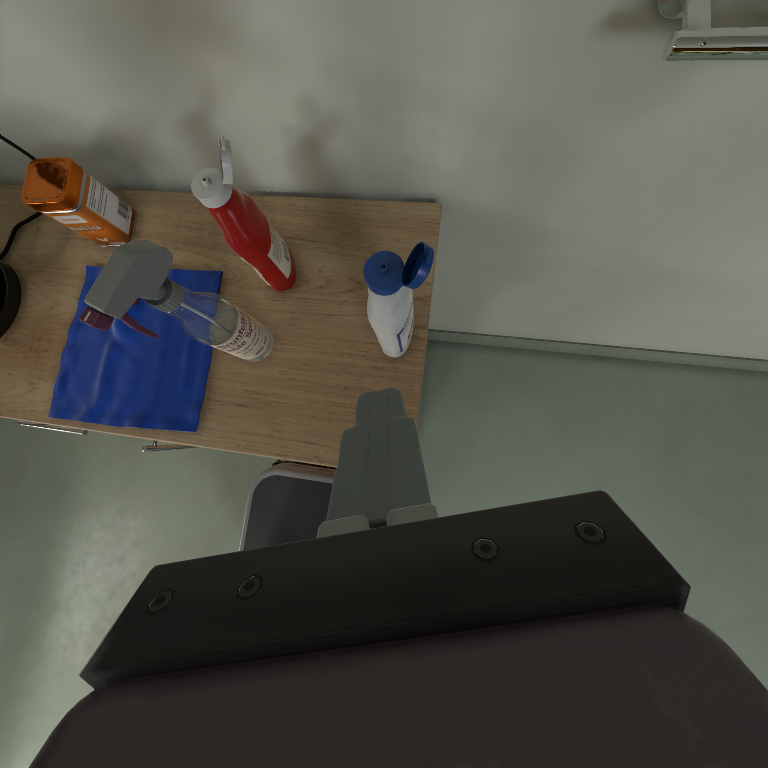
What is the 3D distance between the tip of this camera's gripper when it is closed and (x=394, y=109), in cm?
43.6

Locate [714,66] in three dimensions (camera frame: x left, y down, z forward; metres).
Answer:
(-0.327, -0.314, 0.315)

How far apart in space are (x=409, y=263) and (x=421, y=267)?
0.039 meters

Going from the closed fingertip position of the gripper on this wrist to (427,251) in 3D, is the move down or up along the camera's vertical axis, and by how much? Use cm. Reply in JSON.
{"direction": "up", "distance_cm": 12.5}

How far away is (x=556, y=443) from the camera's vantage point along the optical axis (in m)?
1.225

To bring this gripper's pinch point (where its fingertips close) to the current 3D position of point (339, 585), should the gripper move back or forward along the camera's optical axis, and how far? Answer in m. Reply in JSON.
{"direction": "back", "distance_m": 0.098}

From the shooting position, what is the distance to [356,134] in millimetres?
441

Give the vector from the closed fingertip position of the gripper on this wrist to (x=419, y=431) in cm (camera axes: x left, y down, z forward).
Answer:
(-14.3, 17.7, 113.4)

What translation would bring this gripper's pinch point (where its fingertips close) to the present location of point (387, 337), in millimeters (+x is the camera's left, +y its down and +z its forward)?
(-4, -72, 236)

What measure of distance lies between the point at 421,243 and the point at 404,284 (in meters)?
0.037

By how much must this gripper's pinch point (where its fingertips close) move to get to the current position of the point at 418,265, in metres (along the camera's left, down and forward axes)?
(-0.031, -0.123, 0.138)

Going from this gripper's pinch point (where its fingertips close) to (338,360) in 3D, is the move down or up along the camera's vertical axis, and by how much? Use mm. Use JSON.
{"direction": "up", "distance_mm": 53}

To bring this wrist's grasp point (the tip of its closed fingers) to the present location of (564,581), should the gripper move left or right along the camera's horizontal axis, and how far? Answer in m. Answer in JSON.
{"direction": "right", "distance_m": 0.027}

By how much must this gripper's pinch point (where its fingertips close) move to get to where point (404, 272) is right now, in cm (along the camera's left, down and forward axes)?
(-1.9, -12.0, 14.6)

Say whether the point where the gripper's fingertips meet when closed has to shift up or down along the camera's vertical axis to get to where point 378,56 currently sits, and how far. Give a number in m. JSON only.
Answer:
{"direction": "up", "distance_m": 0.369}

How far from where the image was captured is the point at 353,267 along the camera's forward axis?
20.87 inches

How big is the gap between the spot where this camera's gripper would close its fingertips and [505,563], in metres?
0.103

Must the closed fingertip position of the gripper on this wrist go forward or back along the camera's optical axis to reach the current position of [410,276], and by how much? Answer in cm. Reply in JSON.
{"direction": "forward", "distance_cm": 14.8}

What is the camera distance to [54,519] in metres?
1.401
